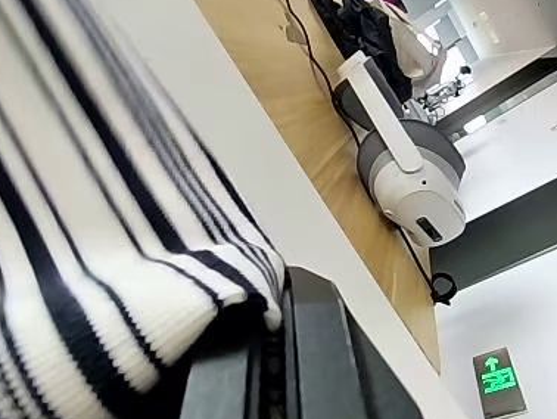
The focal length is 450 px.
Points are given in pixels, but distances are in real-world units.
point [376, 15] to point [375, 114] straight line - 0.752 m
depth at point [283, 276] - 0.081 m
viewer distance to point [376, 15] - 1.187 m
lens-to-point [375, 114] distance - 0.549 m
point [159, 313] depth (from camera) - 0.064 m
measured depth of point [302, 356] - 0.061 m
point [435, 214] depth - 0.515 m
measured distance point [80, 328] to point [435, 214] - 0.498 m
